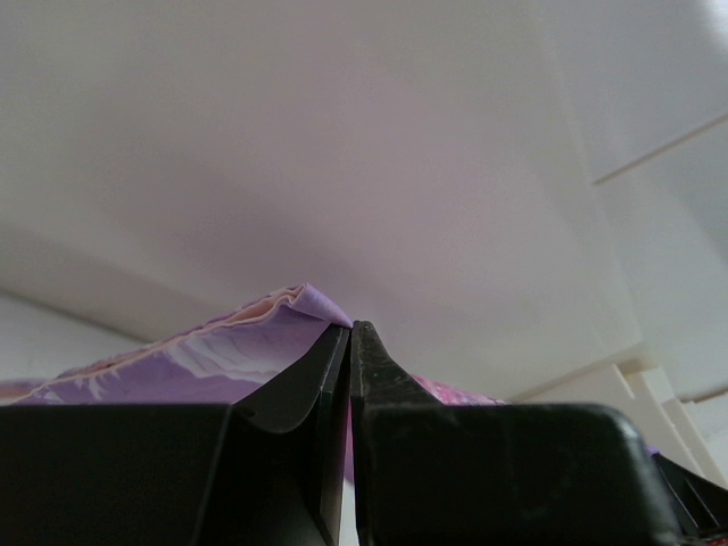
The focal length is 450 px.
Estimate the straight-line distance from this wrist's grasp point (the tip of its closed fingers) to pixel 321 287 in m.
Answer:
0.39

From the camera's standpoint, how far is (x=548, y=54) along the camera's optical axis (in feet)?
1.16

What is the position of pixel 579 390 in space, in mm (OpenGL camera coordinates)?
(448, -235, -932)

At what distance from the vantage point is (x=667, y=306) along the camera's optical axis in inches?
30.24

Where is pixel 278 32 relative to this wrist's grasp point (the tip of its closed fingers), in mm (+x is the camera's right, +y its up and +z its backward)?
(-55, 184, -151)

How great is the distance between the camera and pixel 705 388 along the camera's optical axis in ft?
4.23

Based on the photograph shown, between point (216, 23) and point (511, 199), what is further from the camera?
point (511, 199)

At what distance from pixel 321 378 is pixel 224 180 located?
13.23 inches

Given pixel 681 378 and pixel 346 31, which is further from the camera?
pixel 681 378

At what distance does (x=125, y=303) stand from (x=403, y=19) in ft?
1.35

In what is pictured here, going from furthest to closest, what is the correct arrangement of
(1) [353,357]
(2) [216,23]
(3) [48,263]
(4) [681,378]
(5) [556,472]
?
(4) [681,378]
(3) [48,263]
(2) [216,23]
(1) [353,357]
(5) [556,472]

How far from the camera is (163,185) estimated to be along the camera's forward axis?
15.13 inches

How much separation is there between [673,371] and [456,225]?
91.5cm

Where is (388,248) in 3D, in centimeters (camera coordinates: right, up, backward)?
(2.4, 3.5, -49.8)

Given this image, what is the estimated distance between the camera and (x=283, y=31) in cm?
30.1

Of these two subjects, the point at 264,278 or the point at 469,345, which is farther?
the point at 469,345

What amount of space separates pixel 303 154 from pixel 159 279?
221 millimetres

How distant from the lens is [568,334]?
2.528 feet

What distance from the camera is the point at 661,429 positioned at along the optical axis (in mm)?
859

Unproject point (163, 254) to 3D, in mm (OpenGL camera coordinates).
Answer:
(-207, 26, -448)

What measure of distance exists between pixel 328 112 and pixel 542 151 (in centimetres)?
21.3

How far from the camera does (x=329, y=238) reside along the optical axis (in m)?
0.47

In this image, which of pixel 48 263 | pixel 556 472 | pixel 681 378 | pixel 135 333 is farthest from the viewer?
pixel 681 378

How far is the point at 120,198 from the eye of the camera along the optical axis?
15.22 inches

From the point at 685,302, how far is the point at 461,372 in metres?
0.41

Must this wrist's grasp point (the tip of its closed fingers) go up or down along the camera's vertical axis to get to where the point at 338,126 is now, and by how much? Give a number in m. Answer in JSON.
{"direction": "up", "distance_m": 0.142}

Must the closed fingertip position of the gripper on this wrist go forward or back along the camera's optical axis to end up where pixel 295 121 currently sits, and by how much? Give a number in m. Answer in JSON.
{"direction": "forward", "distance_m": 0.207}
